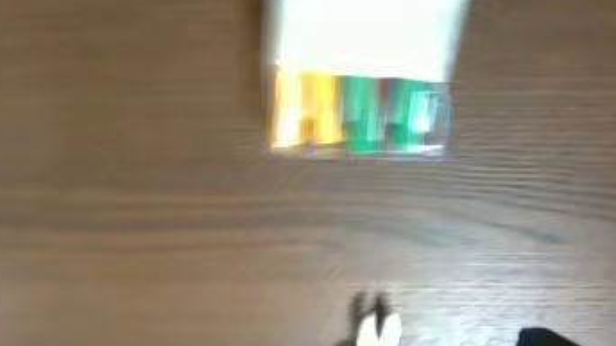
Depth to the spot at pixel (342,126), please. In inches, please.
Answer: 8.7 inches
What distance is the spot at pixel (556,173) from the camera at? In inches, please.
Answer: 10.2 inches
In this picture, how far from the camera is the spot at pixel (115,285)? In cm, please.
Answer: 25.5 centimetres
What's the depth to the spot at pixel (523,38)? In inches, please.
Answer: 9.4 inches
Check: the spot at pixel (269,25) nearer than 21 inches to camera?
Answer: yes
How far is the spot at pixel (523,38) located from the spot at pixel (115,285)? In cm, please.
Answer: 20.0 centimetres
